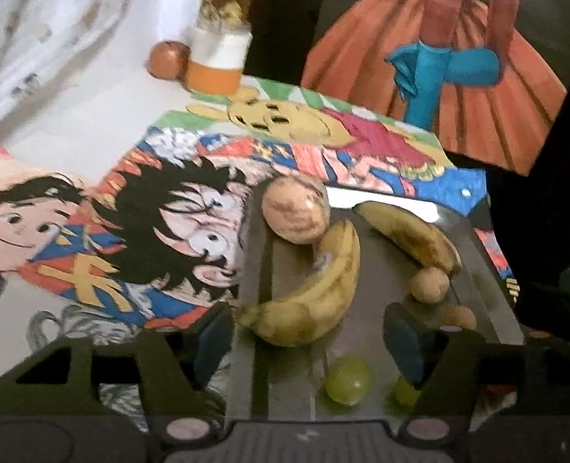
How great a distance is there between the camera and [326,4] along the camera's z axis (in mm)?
751

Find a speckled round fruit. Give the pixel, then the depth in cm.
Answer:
[296, 210], 29.3 cm

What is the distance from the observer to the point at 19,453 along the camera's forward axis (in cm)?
4.7

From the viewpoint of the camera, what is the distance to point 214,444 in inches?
2.25

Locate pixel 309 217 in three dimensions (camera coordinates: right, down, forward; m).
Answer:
(0.017, -0.010, 0.294)

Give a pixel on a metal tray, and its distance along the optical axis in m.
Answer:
[376,271], 0.312 m

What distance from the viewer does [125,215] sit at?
0.983ft

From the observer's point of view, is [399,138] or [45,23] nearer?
[45,23]

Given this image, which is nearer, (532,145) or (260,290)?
(260,290)

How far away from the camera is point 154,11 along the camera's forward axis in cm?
56.5

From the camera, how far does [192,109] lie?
50.4 cm

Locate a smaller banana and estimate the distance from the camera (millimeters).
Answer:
(414,238), 325 millimeters

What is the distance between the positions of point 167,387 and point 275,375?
0.149 m

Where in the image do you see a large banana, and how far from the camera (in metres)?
(321, 298), 0.228 metres

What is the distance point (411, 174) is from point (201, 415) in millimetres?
400

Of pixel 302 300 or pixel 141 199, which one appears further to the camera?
pixel 141 199

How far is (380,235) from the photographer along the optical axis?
1.160 feet

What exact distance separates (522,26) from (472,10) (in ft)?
0.415

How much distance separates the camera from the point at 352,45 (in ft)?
2.605

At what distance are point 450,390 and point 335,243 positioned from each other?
0.688 ft

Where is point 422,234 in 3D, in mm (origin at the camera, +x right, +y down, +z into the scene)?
(112, 3, 320)
